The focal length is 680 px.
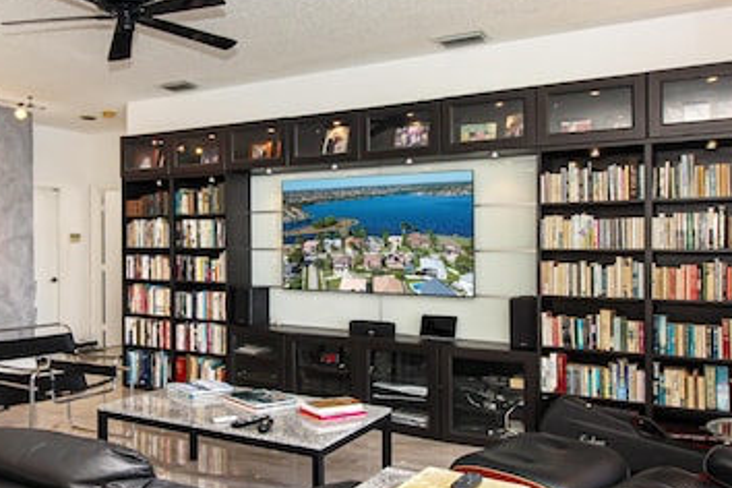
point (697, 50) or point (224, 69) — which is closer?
point (697, 50)

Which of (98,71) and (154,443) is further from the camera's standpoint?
(98,71)

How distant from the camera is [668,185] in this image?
4.36 meters

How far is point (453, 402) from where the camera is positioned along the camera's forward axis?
473cm

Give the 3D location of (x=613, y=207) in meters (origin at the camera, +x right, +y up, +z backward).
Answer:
(1.55, 0.22, -4.64)

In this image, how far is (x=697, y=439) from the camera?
399 centimetres

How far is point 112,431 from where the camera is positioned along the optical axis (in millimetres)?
4685

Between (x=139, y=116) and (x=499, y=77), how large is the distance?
334 cm

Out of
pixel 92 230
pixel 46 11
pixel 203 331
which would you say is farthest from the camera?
pixel 92 230

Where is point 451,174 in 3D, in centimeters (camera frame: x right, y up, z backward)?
(59, 49, -505)

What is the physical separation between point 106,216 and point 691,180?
6.19m

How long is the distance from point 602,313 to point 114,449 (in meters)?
3.66

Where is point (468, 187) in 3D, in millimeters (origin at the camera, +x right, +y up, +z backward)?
(699, 395, -4990)

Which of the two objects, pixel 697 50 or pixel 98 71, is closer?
pixel 697 50

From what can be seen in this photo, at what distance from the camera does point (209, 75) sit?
553 centimetres

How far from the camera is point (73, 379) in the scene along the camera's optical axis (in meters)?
4.40

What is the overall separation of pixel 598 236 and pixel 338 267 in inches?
75.2

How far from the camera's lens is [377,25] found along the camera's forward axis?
449 centimetres

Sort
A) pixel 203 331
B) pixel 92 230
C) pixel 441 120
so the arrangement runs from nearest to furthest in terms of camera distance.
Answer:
pixel 441 120
pixel 203 331
pixel 92 230

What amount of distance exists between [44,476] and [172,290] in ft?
15.1

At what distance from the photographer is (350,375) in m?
5.04

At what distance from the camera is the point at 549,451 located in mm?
3081

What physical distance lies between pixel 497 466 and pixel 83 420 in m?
3.36
